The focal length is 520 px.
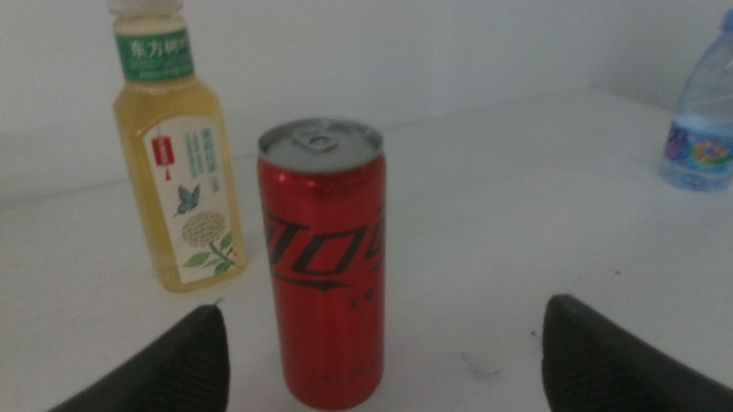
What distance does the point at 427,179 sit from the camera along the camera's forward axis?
1.687ft

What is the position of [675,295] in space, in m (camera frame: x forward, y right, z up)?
(0.355, 0.209, -0.061)

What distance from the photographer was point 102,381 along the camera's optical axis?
85mm

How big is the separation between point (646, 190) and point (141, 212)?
429 mm

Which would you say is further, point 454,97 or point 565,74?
point 565,74

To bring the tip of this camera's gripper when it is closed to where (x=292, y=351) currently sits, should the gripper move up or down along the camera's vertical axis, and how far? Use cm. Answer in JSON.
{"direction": "down", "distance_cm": 4.4}

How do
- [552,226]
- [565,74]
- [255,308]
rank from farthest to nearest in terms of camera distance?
1. [565,74]
2. [552,226]
3. [255,308]

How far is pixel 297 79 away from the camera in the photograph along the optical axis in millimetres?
566

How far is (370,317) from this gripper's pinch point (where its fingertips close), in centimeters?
14.0

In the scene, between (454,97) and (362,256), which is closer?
(362,256)

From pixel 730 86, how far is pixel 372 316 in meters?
0.39

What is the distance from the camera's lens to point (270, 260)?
0.24 m

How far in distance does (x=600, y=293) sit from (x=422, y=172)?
22.1cm

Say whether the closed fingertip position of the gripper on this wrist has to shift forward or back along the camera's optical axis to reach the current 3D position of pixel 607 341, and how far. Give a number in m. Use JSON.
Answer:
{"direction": "back", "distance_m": 0.026}

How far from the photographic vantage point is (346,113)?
61.3cm

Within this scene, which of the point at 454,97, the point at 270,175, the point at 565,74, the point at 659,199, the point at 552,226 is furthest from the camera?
the point at 565,74

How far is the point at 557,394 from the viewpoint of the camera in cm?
11.2

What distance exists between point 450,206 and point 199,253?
0.726 ft

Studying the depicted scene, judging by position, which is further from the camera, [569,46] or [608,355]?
[569,46]

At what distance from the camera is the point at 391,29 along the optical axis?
1.930ft

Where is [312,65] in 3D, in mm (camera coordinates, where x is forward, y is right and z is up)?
(567, -60, 153)

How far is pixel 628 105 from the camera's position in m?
0.69

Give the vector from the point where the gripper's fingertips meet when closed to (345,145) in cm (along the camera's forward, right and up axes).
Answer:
(10.5, -1.3, 5.7)

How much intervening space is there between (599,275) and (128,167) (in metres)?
0.33

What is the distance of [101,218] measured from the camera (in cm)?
46.0

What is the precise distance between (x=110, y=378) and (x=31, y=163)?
0.49 metres

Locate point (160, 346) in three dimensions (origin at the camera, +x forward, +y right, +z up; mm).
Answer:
(95, -38, -26)
